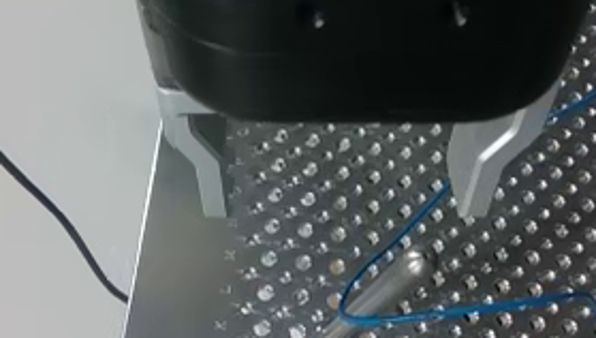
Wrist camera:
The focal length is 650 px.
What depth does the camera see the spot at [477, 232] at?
I'd say 397 millimetres.

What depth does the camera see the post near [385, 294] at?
I'd say 249 millimetres.

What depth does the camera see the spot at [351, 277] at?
I'd say 374 millimetres.

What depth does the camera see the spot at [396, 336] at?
I'd say 364 millimetres.

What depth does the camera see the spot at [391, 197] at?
I'd say 402 millimetres.

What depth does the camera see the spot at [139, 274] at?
I'd say 357 millimetres.

